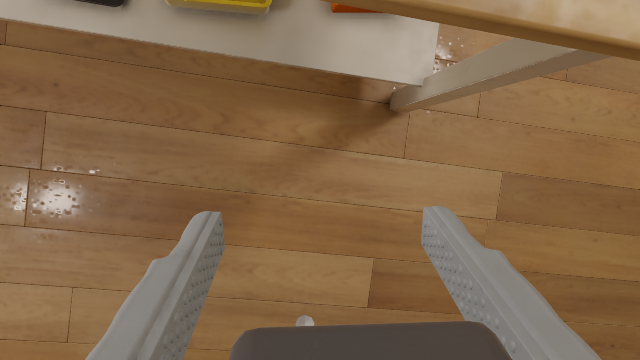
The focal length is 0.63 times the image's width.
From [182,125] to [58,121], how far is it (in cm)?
28.7

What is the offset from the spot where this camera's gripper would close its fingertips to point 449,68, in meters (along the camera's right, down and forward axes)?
(0.242, -0.229, 0.599)

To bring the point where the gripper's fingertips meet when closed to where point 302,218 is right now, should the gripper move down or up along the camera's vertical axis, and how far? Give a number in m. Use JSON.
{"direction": "down", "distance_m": 0.083}

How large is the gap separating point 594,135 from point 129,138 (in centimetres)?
129.6

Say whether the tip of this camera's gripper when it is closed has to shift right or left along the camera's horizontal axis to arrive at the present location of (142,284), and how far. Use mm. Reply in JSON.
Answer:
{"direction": "left", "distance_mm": 51}

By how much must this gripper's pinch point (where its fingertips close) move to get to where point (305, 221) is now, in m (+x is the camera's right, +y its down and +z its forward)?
(-0.040, 0.091, 0.922)

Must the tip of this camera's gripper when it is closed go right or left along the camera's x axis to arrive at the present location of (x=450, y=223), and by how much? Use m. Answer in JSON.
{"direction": "right", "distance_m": 0.046}

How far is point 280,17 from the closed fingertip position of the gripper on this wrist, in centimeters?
75.6

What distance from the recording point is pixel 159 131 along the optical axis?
1.018 meters

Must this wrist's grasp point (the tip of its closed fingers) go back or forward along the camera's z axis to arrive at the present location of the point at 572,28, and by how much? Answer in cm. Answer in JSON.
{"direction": "forward", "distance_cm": 13.0}

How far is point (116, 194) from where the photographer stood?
3.321 ft

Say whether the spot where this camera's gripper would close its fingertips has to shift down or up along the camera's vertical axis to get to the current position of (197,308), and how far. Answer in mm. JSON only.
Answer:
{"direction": "down", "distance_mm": 19}

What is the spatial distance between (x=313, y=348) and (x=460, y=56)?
3.947 ft

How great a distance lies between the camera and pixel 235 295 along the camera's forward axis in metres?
1.074

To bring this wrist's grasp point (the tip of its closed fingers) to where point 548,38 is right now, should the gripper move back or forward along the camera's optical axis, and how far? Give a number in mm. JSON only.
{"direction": "forward", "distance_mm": 142}

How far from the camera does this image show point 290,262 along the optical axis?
109.1cm

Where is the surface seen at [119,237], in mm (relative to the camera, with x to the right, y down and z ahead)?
(-501, 144, 1020)

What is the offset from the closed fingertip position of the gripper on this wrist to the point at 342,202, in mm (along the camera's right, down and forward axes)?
(59, 41, 934)

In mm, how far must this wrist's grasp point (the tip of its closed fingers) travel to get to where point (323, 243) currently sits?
945

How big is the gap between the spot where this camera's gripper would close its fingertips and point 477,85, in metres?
0.608
